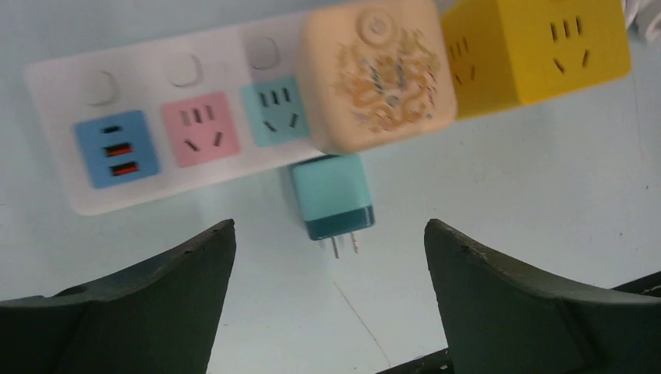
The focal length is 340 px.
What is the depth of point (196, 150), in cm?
17.6
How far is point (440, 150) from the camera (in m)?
0.23
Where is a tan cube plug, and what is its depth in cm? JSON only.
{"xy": [372, 70], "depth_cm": 12.9}
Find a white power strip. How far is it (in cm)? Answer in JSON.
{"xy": [173, 116], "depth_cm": 17.2}
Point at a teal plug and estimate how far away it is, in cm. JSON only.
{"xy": [334, 196], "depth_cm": 19.5}
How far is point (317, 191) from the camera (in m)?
0.19
